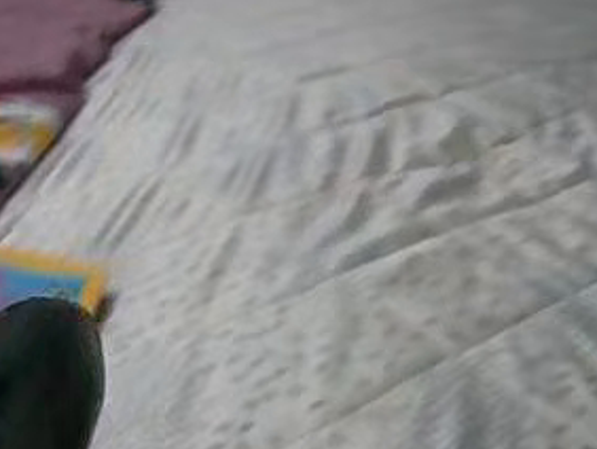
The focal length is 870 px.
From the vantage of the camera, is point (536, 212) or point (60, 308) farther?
point (536, 212)

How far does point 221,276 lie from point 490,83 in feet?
1.358

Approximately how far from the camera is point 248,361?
435mm

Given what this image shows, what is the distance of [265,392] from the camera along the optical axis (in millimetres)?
413

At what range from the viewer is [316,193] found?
0.605 m

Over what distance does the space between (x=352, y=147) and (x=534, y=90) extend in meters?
0.226

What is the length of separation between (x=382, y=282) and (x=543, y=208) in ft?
0.525

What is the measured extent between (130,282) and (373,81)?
38.8 cm

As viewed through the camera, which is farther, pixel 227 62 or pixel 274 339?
pixel 227 62

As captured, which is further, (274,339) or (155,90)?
(155,90)

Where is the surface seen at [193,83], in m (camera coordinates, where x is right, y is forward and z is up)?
(-0.094, 0.785, 0.125)

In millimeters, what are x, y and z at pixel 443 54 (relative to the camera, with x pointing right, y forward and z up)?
(147, 881, 171)

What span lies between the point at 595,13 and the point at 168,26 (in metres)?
0.513

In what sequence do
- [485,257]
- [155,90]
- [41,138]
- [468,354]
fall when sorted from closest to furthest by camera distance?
[468,354]
[485,257]
[41,138]
[155,90]

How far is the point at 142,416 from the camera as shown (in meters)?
0.398

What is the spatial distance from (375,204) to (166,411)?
245 millimetres

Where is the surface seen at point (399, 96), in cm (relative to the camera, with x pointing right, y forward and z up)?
(9.0, 77.7, 11.3)

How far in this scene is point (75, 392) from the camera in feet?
0.306

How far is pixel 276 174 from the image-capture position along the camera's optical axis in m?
0.627

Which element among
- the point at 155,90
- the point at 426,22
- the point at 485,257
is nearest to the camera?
the point at 485,257

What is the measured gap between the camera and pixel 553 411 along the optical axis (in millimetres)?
406

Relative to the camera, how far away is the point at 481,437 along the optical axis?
39.0cm

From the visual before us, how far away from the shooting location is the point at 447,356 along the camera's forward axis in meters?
0.442
